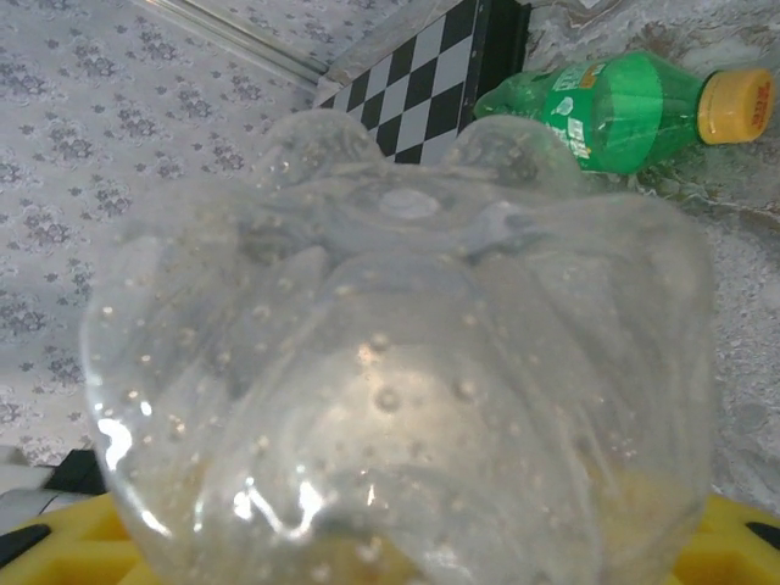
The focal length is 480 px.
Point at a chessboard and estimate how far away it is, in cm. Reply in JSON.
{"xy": [416, 98], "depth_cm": 41.4}
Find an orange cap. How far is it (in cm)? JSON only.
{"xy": [737, 98], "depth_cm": 19.8}
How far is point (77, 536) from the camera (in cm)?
6.1
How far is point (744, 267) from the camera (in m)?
0.221
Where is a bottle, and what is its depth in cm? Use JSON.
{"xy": [627, 110], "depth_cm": 23.0}
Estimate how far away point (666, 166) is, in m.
0.261
